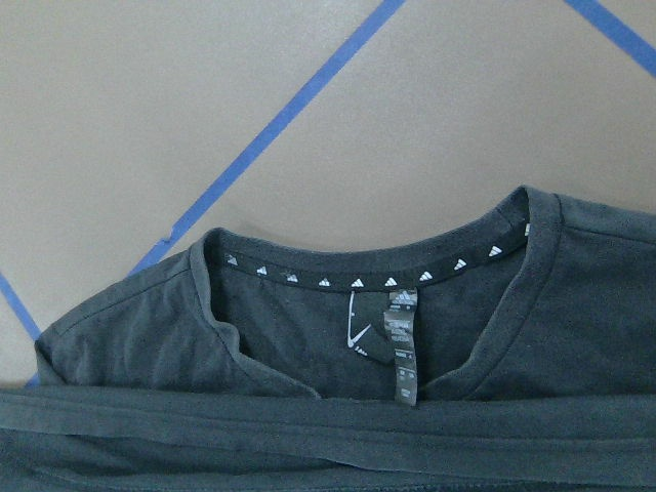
[request] Which of the surface at (x=328, y=273) and the surface at (x=45, y=302) is at the front, depth-wise? Answer in JSON.
[reply] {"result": "surface at (x=328, y=273)"}
[request] how far the surface at (x=384, y=463) from the surface at (x=499, y=424)
Use centimeters. Answer in JSON.
[reply] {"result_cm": 6.3}
[request] How much distance separates the camera from the surface at (x=363, y=302) (centimeters)? Answer in JSON.
[reply] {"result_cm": 26.5}
[request] Would you say the surface at (x=434, y=182) lies more than 45 centimeters from where the camera is? Answer in JSON.
[reply] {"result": false}
